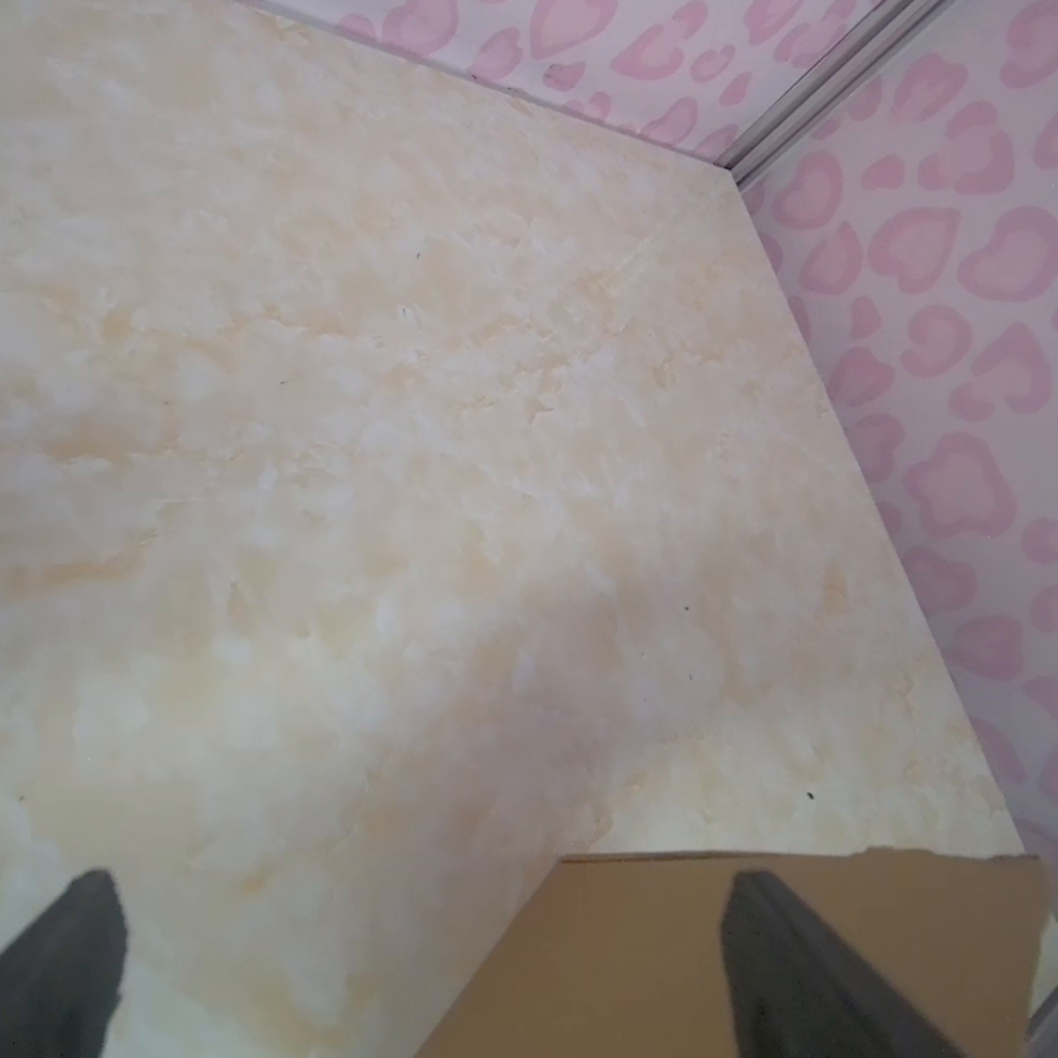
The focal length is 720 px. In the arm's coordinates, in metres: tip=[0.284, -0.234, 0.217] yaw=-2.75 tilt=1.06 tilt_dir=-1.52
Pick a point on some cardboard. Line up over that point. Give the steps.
Cardboard: pixel (581, 1044)
Going straight down, the gripper lands at: (119, 912)
Gap right in the picture ≈ 0.136 m
Gap up in the picture ≈ -0.035 m
Picture right, in the arm's axes = (cos(yaw), sin(yaw)) = (cos(-2.75), sin(-2.75)) = (-0.924, -0.382)
Picture up, in the arm's axes = (-sin(yaw), cos(yaw)) = (0.382, -0.924)
Move = gap right × picture right + gap up × picture up = 0.136 × (-0.924, -0.382) + (-0.035) × (0.382, -0.924) = (-0.139, -0.020) m
New position = tip + move = (0.284, -0.234) + (-0.139, -0.020) = (0.145, -0.254) m
Length of the move = √((-0.139)² + (-0.020)²) = 0.140 m
Lined up already (within 0.02 m)? 0.140 ≥ 0.02, so no
